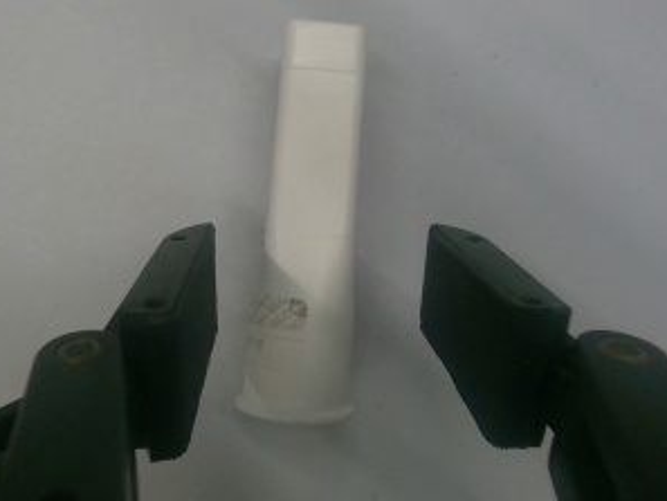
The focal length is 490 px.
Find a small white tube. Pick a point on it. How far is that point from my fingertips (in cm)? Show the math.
Where the fingertips would meet: at (308, 259), depth: about 11.2 cm
Small white tube: at (295, 394), depth: about 10.0 cm
Forward = object depth - fingertip depth = 10.0 - 11.2 = -1.2 cm
Right of the fingertips: about -0.4 cm
Down from the fingertips: about 2.7 cm
Total distance = sqrt(forward^2 + right^2 + down^2) = sqrt((-1.2)^2 + (-0.4)^2 + 2.7^2) = 3.0 cm
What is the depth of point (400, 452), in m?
0.124
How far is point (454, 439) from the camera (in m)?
0.124
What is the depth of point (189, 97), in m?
0.130
